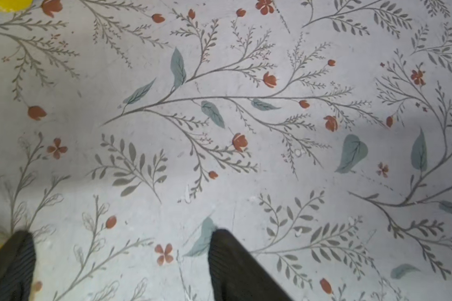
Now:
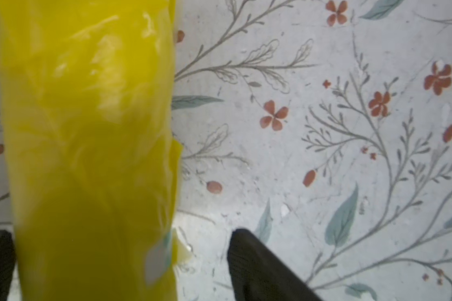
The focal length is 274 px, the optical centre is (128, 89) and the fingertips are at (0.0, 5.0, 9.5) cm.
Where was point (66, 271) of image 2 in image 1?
out of view
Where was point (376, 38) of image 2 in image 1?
[200, 271]
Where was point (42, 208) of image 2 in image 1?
out of view
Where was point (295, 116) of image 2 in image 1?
out of view
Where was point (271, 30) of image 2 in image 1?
[112, 273]
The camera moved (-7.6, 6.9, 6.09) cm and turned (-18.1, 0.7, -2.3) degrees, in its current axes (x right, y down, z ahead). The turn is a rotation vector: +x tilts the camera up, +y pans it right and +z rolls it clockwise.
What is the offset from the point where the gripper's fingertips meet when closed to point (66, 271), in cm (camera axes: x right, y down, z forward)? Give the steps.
In image 1: out of view, so can't triangulate
Estimated depth ~ 7.8 cm
Right of the camera ~ -1.8 cm
Down from the camera ~ 4.9 cm
From the fingertips = (right, down, depth) - fingertips = (-1.8, 4.9, 7.8) - (0.0, 5.0, 9.5) = (-1.8, -0.1, -1.7) cm
Would closing now pinch that exact spot? yes
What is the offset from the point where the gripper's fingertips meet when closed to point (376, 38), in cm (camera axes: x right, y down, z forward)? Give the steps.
In image 1: (200, 271)
Lens distortion: small
With the camera's turn undone = (200, 271) rotated by (18.1, -0.7, 2.3) degrees = (182, 167)
Shift in x = 182 - 376 = -194 px
Pixels from centre = 182 - 128 = 54 px
Depth = (focal length * move right - pixels from centre * move ahead) / shift = (274 * (-7.6) - 54 * 6.09) / (-194) = (-2082.4 - 328.86) / (-194) = -2411.26 / (-194) = 12.4 cm
Right of the camera = (x - centre x) * depth / focal length = (376 - 128) * 12.4 / 274 = 11.2 cm
Down from the camera = (y - centre y) * depth / focal length = (38 - 89) * 12.4 / 274 = -2.3 cm
From the fingertips = (right, down, depth) - fingertips = (11.2, -2.3, 12.4) - (0.0, 5.0, 9.5) = (11.2, -7.3, 2.9) cm
Would closing now pinch that exact spot? no
